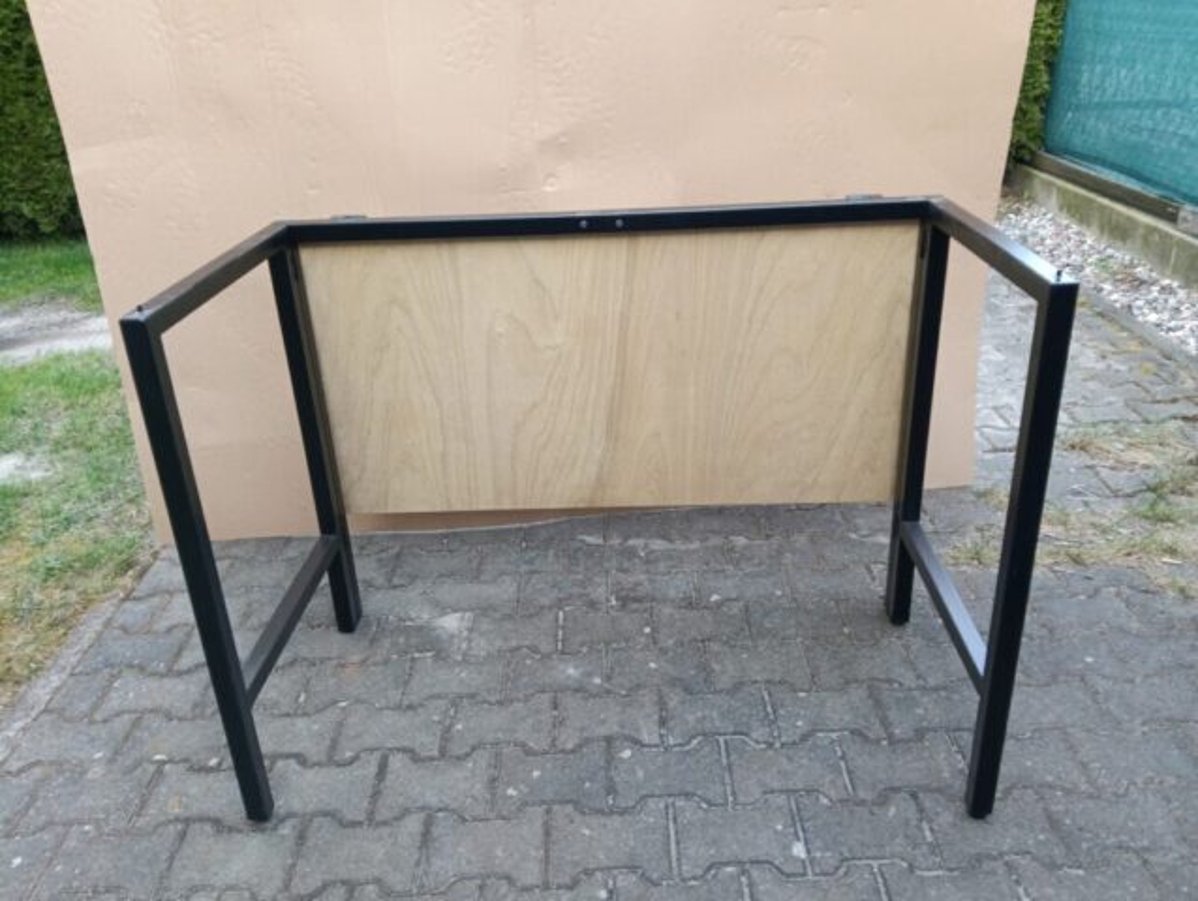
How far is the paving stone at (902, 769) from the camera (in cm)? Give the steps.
Endpoints: (839, 762), (963, 761)
Physical span ≈ 21.3 cm
Span in the image = √((963 - 839)² + (762 - 761)²) = 124 px
Focal length ≈ 930 px
Distance = focal length · physical span / span in the image = 930 · 21.3 / 124 = 159.8 cm
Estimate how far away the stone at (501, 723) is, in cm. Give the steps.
Endpoints: (449, 730), (553, 724)
Physical span ≈ 19.5 cm
Span in the image = √((553 - 449)² + (730 - 724)²) = 104 px
Distance = focal length · physical span / span in the image = 930 · 19.5 / 104 = 174.4 cm
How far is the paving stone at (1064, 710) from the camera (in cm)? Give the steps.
Endpoints: (1008, 716), (1108, 716)
Physical span ≈ 18.6 cm
Span in the image = 1108 - 1008 = 100 px
Distance = focal length · physical span / span in the image = 930 · 18.6 / 100 = 173.0 cm
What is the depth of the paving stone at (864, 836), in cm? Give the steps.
Endpoints: (796, 839), (933, 835)
Physical span ≈ 21.9 cm
Span in the image = √((933 - 796)² + (839 - 835)²) = 137 px
Distance = focal length · physical span / span in the image = 930 · 21.9 / 137 = 148.7 cm
